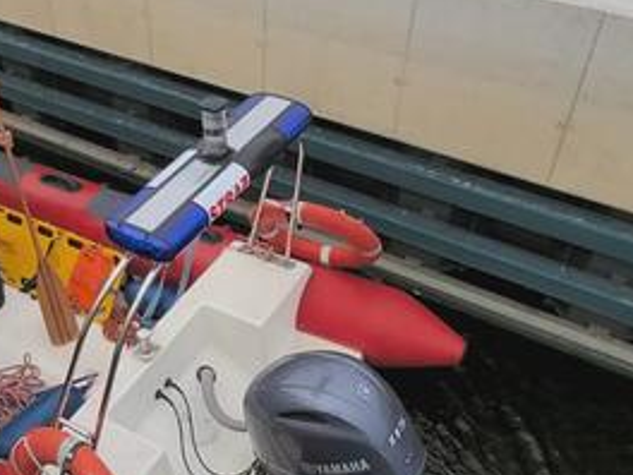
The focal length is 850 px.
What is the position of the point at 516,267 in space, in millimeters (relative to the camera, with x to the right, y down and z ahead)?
(971, 155, 4322)

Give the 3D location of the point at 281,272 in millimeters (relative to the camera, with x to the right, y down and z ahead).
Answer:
(-156, 154, 3714)

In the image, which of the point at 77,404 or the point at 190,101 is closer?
the point at 77,404

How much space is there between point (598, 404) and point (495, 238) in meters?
0.96

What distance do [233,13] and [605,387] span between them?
8.69 ft

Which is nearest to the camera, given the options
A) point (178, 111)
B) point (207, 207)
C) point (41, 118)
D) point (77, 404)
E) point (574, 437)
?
point (207, 207)

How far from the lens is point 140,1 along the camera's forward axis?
185 inches

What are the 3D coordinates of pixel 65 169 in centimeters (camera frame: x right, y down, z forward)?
(-172, -47, 574)

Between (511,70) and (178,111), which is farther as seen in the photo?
(178,111)

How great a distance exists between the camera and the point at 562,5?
367cm

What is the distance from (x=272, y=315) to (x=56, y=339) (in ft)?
3.76

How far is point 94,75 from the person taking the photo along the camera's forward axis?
510 centimetres

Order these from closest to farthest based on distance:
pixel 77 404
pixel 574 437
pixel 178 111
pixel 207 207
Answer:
pixel 207 207, pixel 77 404, pixel 574 437, pixel 178 111

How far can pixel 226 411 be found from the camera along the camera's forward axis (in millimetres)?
3516

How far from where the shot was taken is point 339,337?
13.0 feet

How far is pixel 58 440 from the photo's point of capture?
2.58m

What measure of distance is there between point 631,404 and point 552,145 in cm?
135

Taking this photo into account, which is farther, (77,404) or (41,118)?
(41,118)

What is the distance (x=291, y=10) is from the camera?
167 inches

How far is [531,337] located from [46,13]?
11.0ft

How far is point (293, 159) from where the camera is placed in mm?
4816

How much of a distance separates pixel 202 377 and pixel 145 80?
2193 millimetres

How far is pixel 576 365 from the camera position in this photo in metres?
4.47
